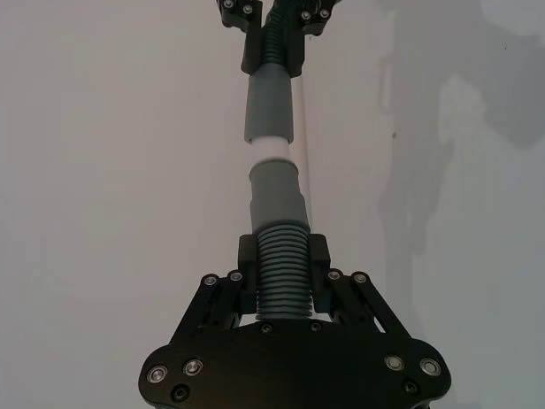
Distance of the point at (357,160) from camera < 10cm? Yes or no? No.
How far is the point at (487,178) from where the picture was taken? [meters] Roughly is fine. 0.26
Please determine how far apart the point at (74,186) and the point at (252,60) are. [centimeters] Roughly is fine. 31
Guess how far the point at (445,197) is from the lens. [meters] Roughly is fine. 0.29
